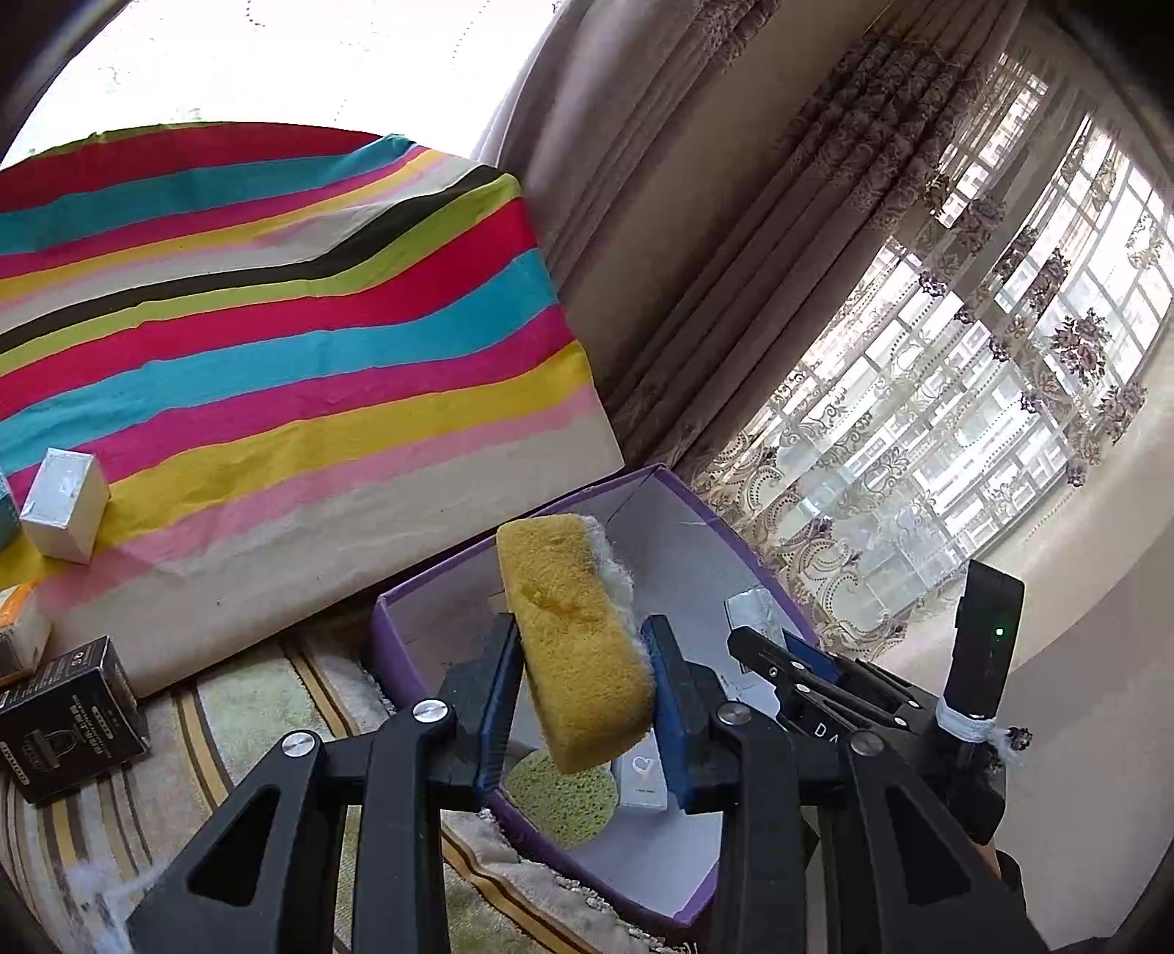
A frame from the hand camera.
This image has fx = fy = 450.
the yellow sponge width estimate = 28 mm
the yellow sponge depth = 103 mm
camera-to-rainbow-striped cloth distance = 285 mm
